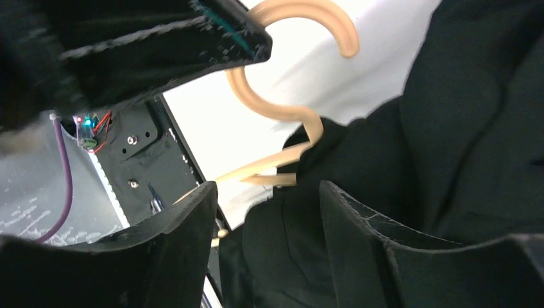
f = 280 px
<question>How far is the plain black garment at x=459, y=120 displaced sideways from the gripper fingers? In cm, please.</question>
<answer>right by 10.0</answer>
<question>find the forward offset of the plain black garment at x=459, y=120 from the fingertips along the gripper's axis
In cm, please.</question>
<answer>2.3</answer>
